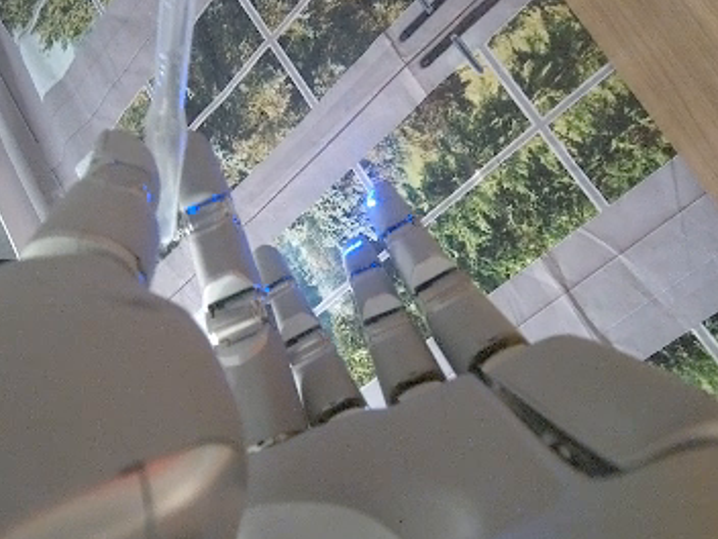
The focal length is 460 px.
[request] Looking at this photo, what's the depth of the spot at pixel (x=582, y=266)?
A: 9.9 inches
B: 21.1 inches
[reply] B
[request] How far is the spot at pixel (x=655, y=337) from me, looking through this camera?
A: 20.3 inches
B: 33.4 inches
[reply] A
[request] What is the distance between the camera and the spot at pixel (x=194, y=286)?
A: 18.8 inches
B: 55.4 inches
C: 27.0 inches
D: 38.7 inches
[reply] C
[request] how about the spot at pixel (x=619, y=188), is it farther than 9.6 inches from the camera
A: Yes
B: No
[reply] A
[request] Measure how far the spot at pixel (x=655, y=337) and the spot at pixel (x=582, y=266) are from each other.
A: 4.0 inches
B: 2.2 inches
[reply] A
[request] How far is the spot at pixel (x=194, y=286) located from the spot at pixel (x=619, y=188)?
A: 13.5 inches
B: 22.5 inches
[reply] B
[request] Judging from the image, how far is the spot at pixel (x=488, y=101) from the spot at pixel (x=476, y=270)?
A: 30.1 inches
B: 14.9 inches
C: 60.9 inches
D: 7.4 inches
[reply] D
[request] Let me know the depth of the spot at pixel (x=678, y=125).
A: 19.1 inches
B: 8.9 inches
C: 41.0 inches
[reply] A
